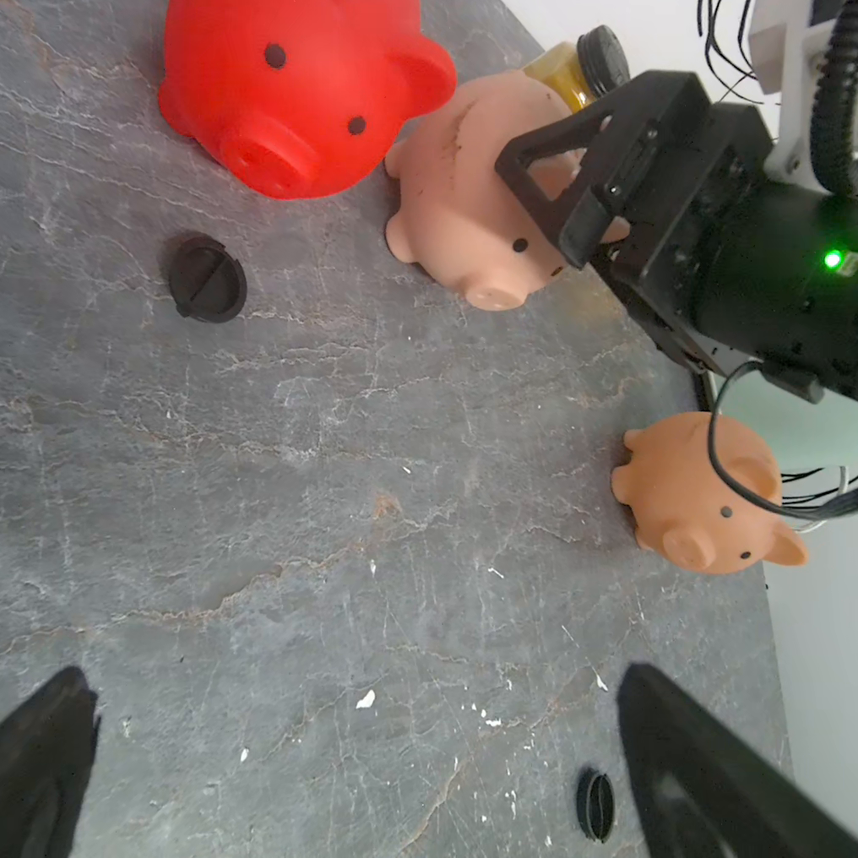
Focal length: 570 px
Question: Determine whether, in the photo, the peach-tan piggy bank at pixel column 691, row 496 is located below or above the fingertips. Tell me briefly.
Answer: In the photo, the peach-tan piggy bank at pixel column 691, row 496 is above the fingertips.

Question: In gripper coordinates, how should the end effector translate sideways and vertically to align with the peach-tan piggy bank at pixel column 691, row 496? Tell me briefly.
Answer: Go 9.5 inches right and 7.1 inches down.

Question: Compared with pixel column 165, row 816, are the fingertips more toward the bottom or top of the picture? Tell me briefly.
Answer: The fingertips are nearer the top of the picture than pixel column 165, row 816.

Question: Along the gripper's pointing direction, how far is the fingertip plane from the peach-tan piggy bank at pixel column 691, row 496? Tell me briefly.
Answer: Approx. 10.2 inches.

